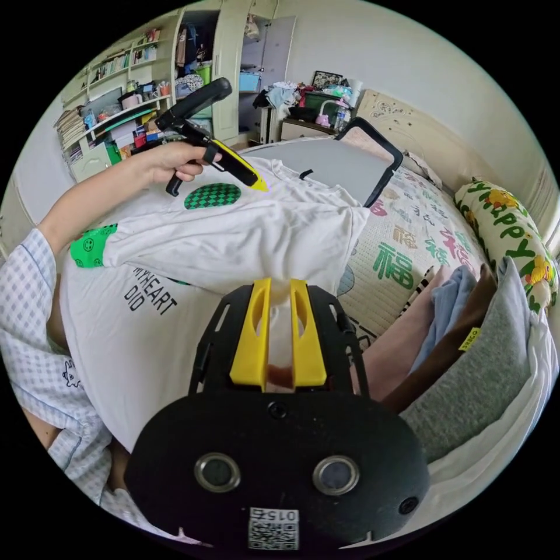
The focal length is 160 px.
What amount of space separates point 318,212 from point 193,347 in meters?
0.327

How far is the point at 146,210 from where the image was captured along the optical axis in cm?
29.7

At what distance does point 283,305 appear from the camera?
207mm

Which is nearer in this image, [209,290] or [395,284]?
[209,290]

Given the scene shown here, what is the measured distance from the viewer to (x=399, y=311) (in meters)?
0.247

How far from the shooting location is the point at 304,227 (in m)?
0.288

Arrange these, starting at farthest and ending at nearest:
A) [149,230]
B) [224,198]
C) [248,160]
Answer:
[248,160] > [224,198] > [149,230]

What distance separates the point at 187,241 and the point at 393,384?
0.363 meters

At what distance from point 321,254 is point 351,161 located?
0.715m

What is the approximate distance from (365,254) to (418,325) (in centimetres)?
17.4

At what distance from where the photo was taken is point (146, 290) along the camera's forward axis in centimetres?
20.6

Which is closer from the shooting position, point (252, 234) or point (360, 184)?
point (252, 234)

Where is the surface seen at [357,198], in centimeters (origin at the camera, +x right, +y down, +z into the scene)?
(22.2, -24.1, 40.8)

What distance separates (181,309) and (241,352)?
17.7cm

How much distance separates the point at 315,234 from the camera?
0.931 feet

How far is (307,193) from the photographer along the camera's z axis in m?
0.369

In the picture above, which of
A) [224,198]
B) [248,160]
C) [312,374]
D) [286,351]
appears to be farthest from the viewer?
[248,160]

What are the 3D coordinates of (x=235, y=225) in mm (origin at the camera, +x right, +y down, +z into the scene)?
(-82, -103, 281)

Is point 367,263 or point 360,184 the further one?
point 360,184

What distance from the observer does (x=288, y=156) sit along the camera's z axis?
0.539m

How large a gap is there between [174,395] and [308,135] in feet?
6.387

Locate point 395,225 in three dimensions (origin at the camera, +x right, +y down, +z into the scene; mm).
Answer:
(329, -162, 386)

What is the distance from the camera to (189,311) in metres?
0.200
